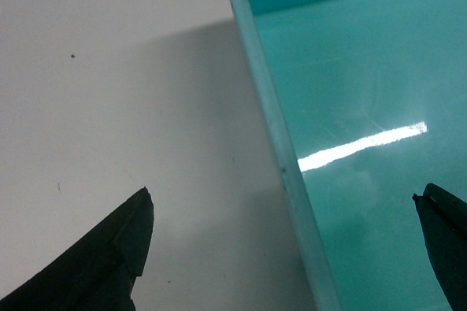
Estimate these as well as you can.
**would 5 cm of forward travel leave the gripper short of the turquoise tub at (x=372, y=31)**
Yes.

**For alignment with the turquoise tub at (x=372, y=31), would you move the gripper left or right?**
Right.

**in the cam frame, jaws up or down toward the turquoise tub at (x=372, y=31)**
Up.

